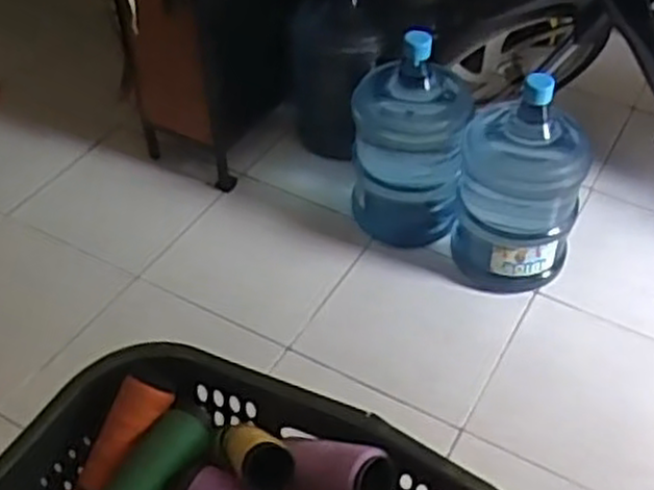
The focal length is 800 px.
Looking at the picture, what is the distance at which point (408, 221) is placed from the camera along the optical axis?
5.729ft

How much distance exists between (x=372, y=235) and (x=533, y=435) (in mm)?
592

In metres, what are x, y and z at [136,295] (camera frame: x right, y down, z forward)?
(-0.388, 0.105, 1.696)

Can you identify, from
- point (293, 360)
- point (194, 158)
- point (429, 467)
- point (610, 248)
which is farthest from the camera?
point (194, 158)

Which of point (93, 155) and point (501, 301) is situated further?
point (93, 155)

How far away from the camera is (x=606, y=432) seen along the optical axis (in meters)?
1.473

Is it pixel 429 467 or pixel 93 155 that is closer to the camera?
pixel 429 467

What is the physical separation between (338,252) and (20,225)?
0.700m

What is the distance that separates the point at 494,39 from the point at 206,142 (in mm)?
693

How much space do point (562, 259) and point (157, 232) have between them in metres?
0.904

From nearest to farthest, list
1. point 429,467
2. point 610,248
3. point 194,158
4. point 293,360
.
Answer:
point 429,467 < point 293,360 < point 610,248 < point 194,158

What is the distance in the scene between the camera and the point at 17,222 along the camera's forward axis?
182.6 cm

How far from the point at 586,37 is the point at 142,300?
43.98 inches

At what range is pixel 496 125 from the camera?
162.7 centimetres

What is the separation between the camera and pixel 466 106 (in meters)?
1.660

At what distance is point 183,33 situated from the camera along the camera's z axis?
1649 mm

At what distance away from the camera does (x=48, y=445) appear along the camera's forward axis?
0.682 m

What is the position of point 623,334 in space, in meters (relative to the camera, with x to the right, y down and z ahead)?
(0.631, 0.191, 1.639)

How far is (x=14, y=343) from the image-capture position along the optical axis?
1.695 meters

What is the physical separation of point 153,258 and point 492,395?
79.2 cm

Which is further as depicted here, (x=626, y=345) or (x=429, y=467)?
(x=626, y=345)

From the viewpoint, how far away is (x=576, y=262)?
174.0cm

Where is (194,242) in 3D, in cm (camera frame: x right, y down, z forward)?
(-29.0, -0.5, 180.8)
